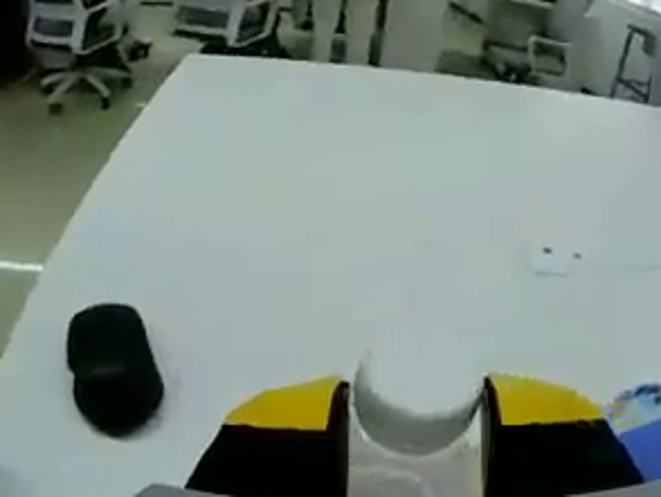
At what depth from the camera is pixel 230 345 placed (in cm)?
33.5

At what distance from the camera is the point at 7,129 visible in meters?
2.117

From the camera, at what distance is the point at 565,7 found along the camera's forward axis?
265.8cm

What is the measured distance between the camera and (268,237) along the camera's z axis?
0.437 meters

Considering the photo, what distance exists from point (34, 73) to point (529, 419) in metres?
3.555

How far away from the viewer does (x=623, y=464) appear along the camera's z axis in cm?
6.5

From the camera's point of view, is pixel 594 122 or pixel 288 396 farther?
pixel 594 122

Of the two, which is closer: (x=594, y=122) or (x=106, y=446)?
(x=106, y=446)

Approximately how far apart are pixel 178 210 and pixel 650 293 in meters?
0.481

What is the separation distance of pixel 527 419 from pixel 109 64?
3.104 metres

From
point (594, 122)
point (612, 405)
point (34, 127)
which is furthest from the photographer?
point (34, 127)

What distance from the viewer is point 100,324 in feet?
0.957

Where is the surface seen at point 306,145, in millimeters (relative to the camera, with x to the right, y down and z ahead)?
(-31, -129, 592)

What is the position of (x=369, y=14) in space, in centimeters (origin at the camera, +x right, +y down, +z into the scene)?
(19.9, -134.9, 252.1)

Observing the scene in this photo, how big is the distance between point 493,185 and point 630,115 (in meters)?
0.611

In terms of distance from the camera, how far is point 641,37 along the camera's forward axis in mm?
2505

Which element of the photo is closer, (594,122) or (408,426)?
(408,426)

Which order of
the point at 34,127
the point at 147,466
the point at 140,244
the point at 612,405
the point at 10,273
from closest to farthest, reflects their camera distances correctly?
the point at 147,466
the point at 612,405
the point at 140,244
the point at 10,273
the point at 34,127

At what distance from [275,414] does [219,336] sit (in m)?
0.253

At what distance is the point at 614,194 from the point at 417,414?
0.607 meters

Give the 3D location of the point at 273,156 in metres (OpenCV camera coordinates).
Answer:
(-0.070, -0.109, 0.562)

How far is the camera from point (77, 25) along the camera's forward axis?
1981mm

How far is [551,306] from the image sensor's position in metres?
0.386
